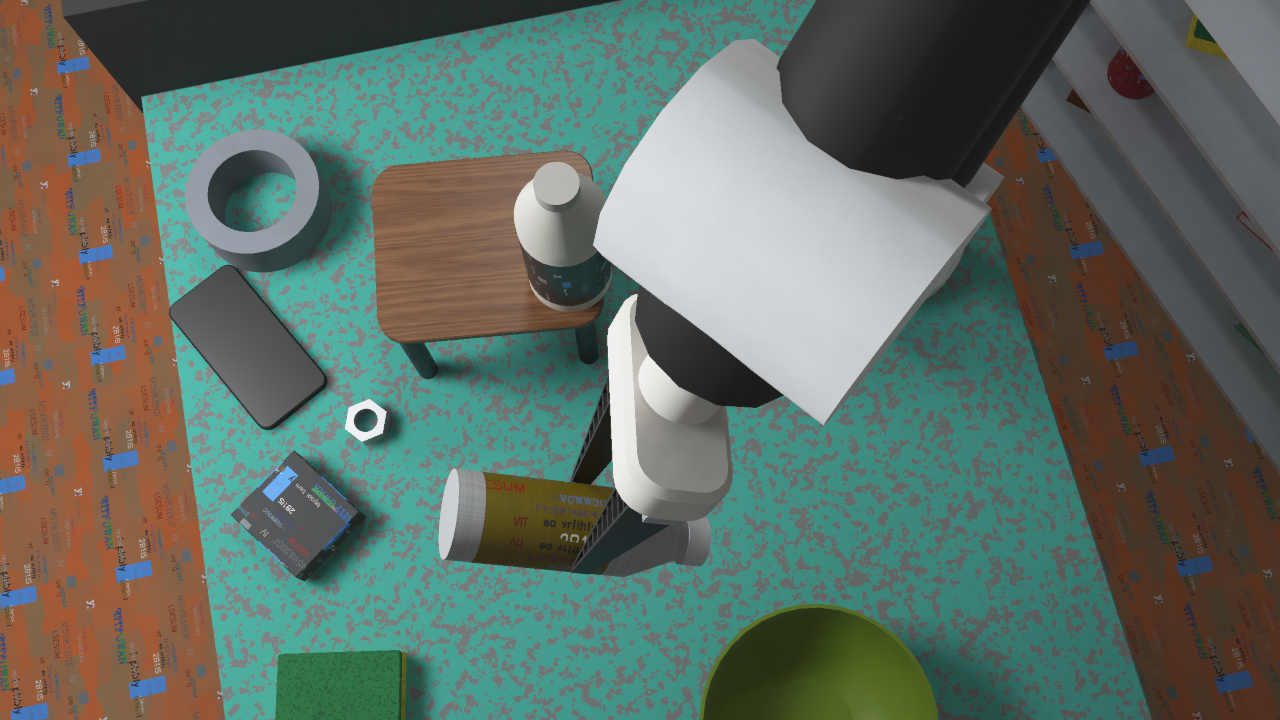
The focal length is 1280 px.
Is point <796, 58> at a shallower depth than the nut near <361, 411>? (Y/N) Y
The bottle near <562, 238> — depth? ~0.851 metres
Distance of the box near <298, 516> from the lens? ~1.041 metres
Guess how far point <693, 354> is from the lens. ~0.524 metres
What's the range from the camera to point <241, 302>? ~1.112 metres
